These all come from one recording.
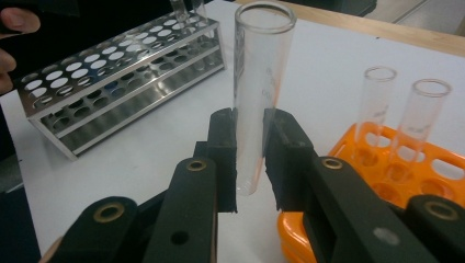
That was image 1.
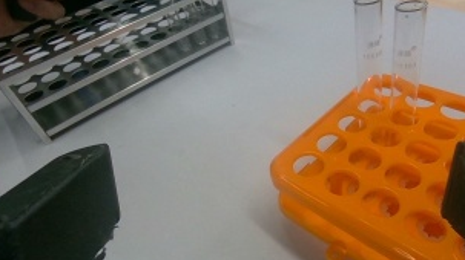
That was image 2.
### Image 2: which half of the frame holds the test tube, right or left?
Right.

